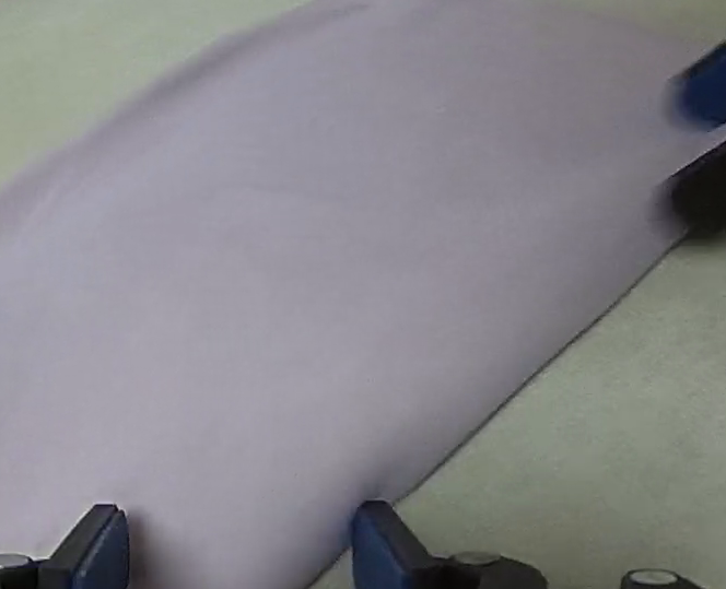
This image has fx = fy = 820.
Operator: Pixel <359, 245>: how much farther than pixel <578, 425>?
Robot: 4.1 cm
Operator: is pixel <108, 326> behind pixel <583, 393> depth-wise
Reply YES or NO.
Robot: YES
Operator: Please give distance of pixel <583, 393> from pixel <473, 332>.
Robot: 3.2 cm
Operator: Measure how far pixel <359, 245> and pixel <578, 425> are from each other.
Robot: 8.1 cm
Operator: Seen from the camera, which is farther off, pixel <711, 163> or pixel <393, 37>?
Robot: Pixel <393, 37>
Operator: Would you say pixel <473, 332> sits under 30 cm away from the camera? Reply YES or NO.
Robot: YES
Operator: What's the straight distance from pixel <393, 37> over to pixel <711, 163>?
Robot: 14.0 cm
